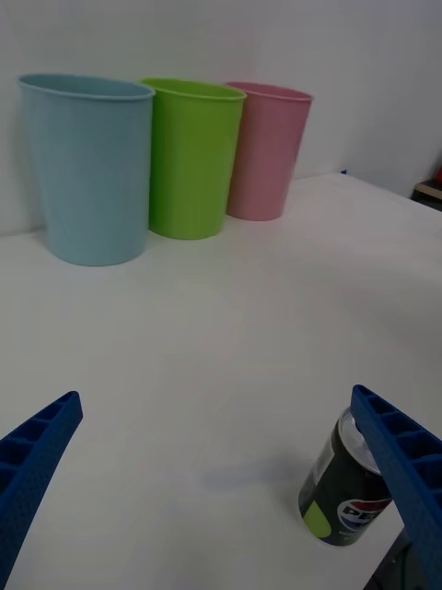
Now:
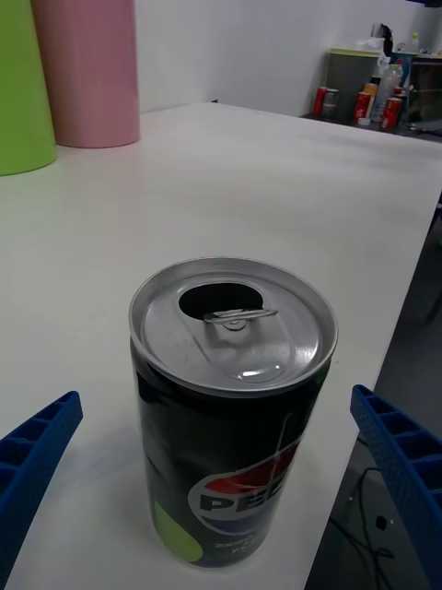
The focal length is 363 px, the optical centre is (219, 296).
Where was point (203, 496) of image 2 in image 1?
[347, 506]
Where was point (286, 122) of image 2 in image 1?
[409, 207]
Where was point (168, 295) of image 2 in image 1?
[351, 420]
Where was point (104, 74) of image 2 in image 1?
[273, 170]
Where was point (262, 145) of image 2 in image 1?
[384, 234]
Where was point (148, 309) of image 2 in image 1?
[344, 425]
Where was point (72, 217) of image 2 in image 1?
[240, 288]
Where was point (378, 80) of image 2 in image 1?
out of view
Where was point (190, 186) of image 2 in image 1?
[322, 273]
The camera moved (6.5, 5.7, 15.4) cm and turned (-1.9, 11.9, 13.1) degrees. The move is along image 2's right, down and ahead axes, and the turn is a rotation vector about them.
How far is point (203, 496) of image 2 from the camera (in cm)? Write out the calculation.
In image 1: (347, 506)
Lens distortion: small
Without the rotation = (347, 506) rotated by (1.9, -11.9, -13.1) degrees = (305, 455)
Parallax in x = 305 - 203 = 102 px
Pixels from centre = 305 - 219 = 86 px
Depth = (focal length × move right - pixels from centre × move ahead) / parallax = (363 × 6.5 - 86 × 15.4) / 102 = (2359.5 - 1324.4) / 102 = 1035.1 / 102 = 10.1 cm
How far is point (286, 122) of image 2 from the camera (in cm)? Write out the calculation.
In image 1: (409, 207)
Lens distortion: small
Without the rotation = (409, 207) rotated by (1.9, -11.9, -13.1) degrees = (299, 171)
Parallax in y = 171 - 122 = 49 px
Pixels from centre = 171 - 296 = -125 px
Depth = (focal length × move down - pixels from centre × move ahead) / parallax = (363 × 5.7 - (-125) × 15.4) / 49 = (2069.1 - (-1925)) / 49 = 3994.1 / 49 = 81.5 cm
